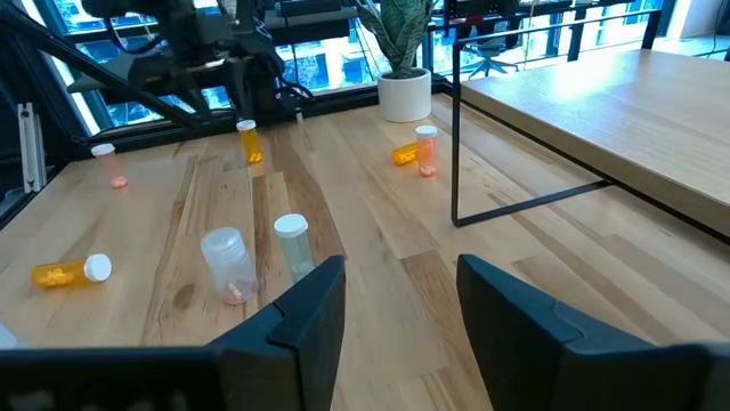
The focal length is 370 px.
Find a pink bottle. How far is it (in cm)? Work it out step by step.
Location: (427, 131)
Endpoints: (426, 126), (426, 176)
Span in pixels = 176 - 126 = 50 px
Actual span ≈ 6.6 cm
Depth = focal length * actual span / span in pixels = 370 * 6.6 / 50 = 48.8 cm
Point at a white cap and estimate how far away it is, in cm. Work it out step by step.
Location: (290, 226)
Endpoints: (275, 229), (305, 222)
Span in pixels = sqrt((305 - 275)^2 + (229 - 222)^2) = 31 px
Actual span ≈ 2.6 cm
Depth = focal length * actual span / span in pixels = 370 * 2.6 / 31 = 31.0 cm
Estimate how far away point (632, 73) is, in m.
0.30
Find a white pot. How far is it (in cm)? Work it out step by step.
Location: (404, 93)
Endpoints: (379, 99), (430, 94)
Span in pixels = sqrt((430 - 379)^2 + (99 - 94)^2) = 51 px
Actual span ≈ 9.1 cm
Depth = focal length * actual span / span in pixels = 370 * 9.1 / 51 = 66.0 cm
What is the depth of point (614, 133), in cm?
20.0
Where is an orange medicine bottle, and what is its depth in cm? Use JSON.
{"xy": [82, 272], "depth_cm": 35.9}
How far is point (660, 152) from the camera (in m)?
0.18
